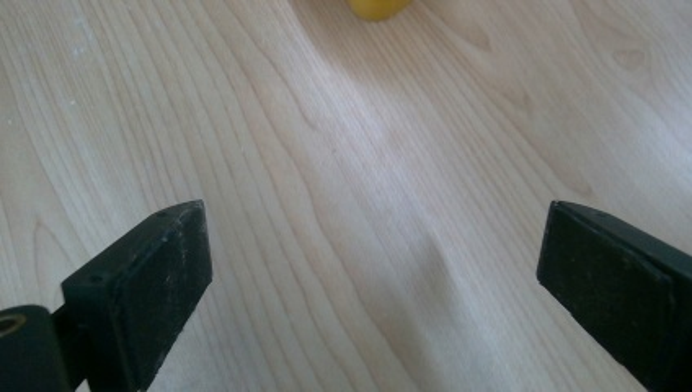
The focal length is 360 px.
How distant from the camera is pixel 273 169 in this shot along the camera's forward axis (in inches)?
6.33

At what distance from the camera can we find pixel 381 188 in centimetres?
15.9

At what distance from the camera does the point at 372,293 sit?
0.149 metres

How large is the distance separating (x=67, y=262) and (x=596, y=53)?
0.866ft

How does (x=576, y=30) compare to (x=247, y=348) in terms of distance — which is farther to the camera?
(x=576, y=30)

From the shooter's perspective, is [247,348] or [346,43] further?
[346,43]

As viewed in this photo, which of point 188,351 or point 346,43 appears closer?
point 188,351

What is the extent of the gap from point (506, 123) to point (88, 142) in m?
0.195

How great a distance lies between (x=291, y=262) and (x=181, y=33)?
126 millimetres

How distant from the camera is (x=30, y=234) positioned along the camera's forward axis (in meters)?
0.156

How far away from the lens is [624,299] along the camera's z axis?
0.069 m

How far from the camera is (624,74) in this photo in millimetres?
170

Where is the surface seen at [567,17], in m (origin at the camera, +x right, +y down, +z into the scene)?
(0.111, -0.090, 0.177)

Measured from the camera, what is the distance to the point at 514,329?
0.480 feet

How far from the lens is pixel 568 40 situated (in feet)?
0.572

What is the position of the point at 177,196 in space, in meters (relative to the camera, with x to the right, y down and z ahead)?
(-0.075, 0.001, 0.159)

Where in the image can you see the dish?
(379, 8)

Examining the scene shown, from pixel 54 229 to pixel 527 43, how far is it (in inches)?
9.34
